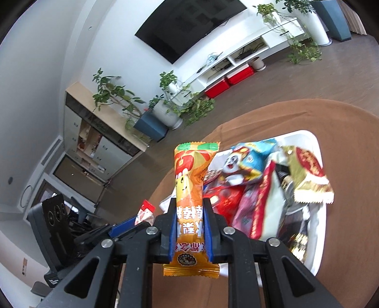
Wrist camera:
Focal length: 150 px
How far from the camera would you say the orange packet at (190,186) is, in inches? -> roughly 4.3 inches
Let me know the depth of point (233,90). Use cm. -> roughly 164.7 centimetres
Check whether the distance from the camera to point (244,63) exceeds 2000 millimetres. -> no
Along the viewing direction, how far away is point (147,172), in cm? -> roughly 214.3 centimetres
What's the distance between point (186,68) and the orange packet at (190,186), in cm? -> roughly 212.2 centimetres
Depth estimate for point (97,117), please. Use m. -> roughly 2.578 metres
